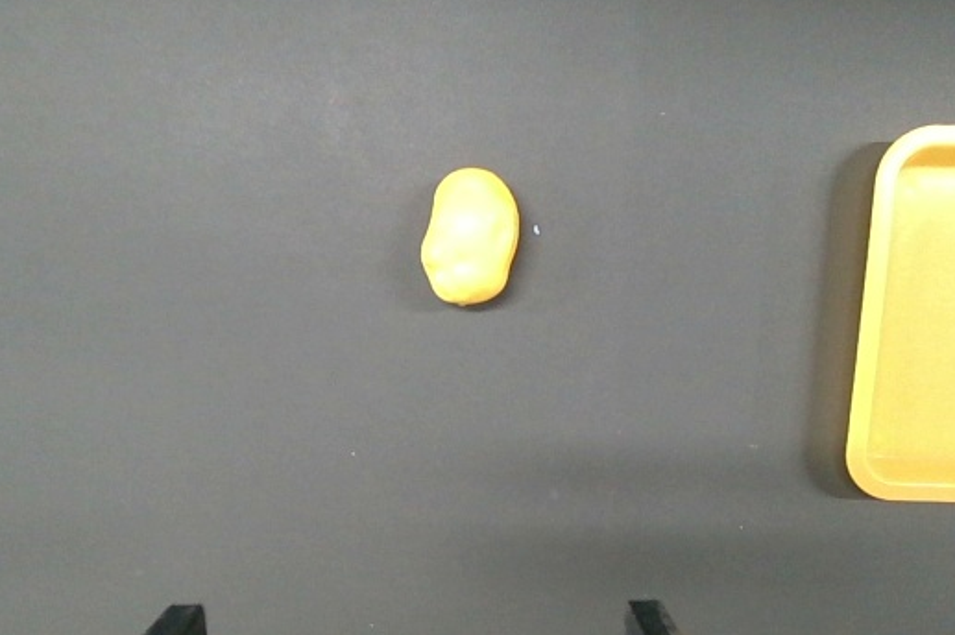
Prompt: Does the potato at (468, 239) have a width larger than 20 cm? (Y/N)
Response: N.

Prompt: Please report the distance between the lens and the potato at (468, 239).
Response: 48.4 cm.

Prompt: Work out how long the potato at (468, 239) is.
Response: 9.5 cm.

